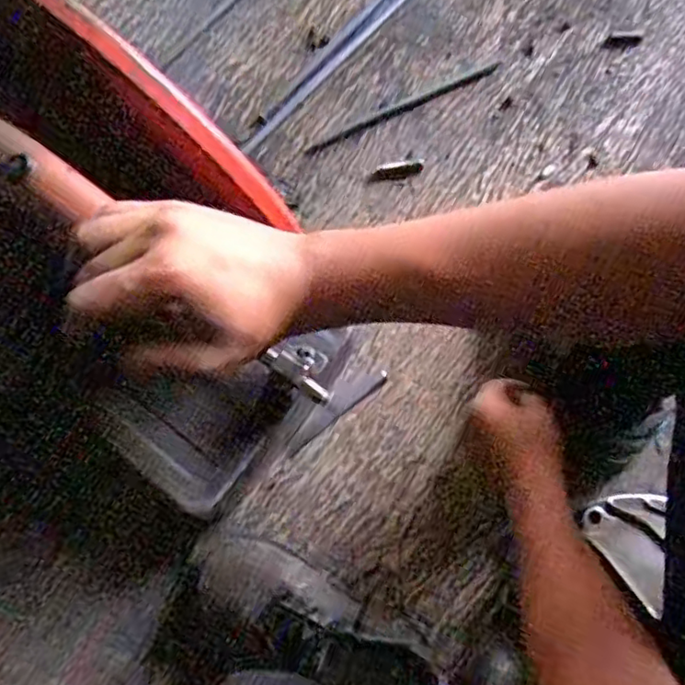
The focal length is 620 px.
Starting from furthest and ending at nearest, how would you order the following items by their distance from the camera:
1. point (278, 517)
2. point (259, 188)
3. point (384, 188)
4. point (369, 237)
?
point (384, 188), point (278, 517), point (259, 188), point (369, 237)

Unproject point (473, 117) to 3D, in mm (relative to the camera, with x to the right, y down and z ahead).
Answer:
(174, -301, 791)

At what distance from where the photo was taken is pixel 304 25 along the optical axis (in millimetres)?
816

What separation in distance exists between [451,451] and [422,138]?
0.396 metres

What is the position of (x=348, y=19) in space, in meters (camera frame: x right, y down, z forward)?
(0.007, -0.454, 0.829)

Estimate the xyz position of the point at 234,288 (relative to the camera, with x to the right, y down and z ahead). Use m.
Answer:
(-0.050, -0.026, 0.287)

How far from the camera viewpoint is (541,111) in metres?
0.790

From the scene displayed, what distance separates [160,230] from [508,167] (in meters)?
0.608

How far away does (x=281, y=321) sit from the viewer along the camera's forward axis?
0.308m

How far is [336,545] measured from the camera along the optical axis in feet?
2.209

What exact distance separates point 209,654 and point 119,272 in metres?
0.434

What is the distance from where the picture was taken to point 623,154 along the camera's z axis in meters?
0.775

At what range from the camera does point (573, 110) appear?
79.3 centimetres

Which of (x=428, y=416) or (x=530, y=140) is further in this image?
(x=530, y=140)

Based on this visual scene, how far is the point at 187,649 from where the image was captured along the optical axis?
1.915 ft

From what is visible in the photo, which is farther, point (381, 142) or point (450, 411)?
point (381, 142)

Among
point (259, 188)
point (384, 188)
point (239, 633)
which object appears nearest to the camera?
point (259, 188)

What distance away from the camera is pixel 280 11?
2.708 feet

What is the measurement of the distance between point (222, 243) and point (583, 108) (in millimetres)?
683

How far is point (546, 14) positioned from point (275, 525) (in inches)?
30.07

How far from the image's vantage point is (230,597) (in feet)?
1.955

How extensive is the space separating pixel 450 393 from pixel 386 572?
20.0cm

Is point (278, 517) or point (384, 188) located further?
point (384, 188)
